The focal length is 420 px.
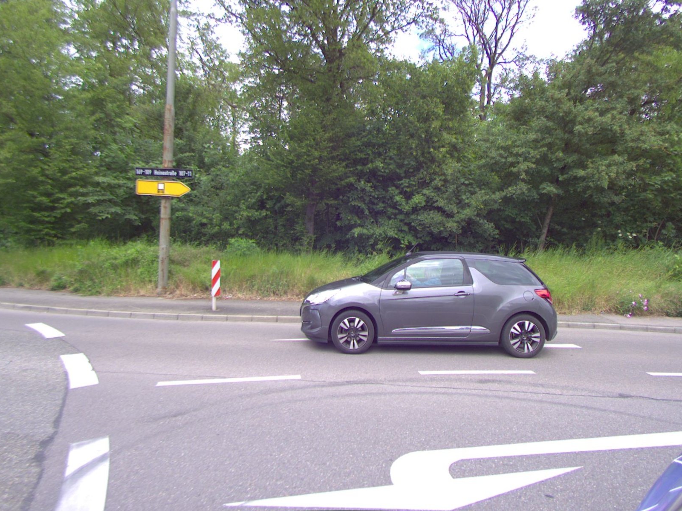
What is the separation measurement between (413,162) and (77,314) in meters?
10.4

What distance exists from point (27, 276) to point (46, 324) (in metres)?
5.93

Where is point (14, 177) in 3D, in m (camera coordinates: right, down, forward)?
(-10.50, -2.41, 13.75)

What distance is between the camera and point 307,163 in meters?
13.3

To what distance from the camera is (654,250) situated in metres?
11.3

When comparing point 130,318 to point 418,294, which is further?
point 130,318

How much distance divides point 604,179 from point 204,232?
1333 centimetres

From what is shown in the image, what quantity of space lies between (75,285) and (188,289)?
3.17 metres

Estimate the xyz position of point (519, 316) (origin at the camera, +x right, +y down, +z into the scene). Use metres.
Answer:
(2.53, 0.83, 5.97)

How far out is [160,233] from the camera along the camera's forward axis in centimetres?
1553

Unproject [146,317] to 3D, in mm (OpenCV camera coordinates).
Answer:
(-3909, 1195, 8581)

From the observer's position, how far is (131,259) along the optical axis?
11544 mm

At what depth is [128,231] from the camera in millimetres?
16988

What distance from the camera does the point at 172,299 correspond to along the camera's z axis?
10201mm

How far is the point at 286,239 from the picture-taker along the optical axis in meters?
16.0

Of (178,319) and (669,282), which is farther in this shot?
(669,282)

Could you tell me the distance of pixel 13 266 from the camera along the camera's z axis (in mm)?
12439

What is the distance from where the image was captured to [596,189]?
1198cm

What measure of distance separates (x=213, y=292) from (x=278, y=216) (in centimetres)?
788

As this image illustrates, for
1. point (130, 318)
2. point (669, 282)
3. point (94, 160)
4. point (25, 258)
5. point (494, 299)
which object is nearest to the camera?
point (494, 299)

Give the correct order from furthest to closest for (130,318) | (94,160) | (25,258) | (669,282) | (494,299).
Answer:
(94,160)
(25,258)
(669,282)
(130,318)
(494,299)

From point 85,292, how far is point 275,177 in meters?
6.17
